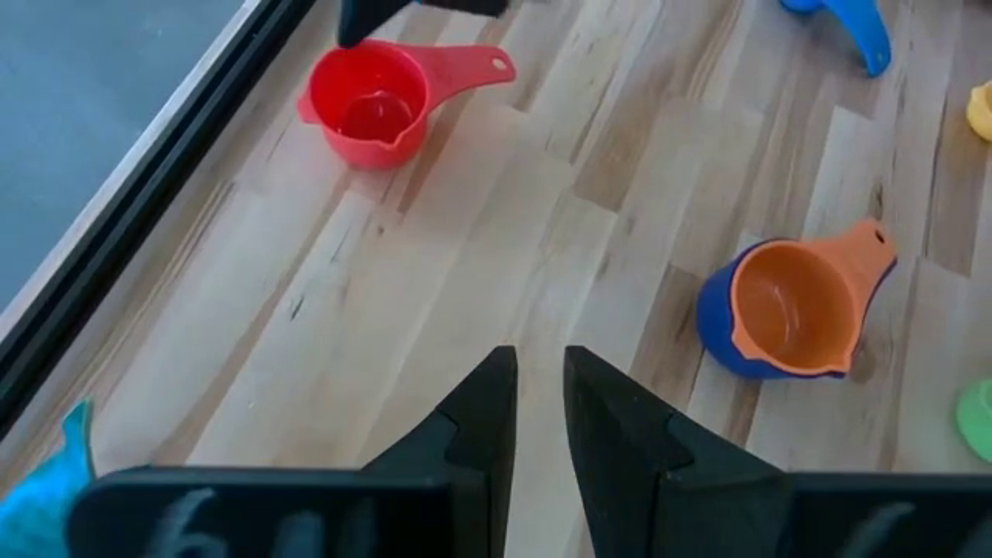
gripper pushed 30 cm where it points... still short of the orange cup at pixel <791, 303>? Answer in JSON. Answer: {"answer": false}
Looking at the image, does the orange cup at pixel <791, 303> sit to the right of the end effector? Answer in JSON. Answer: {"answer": true}
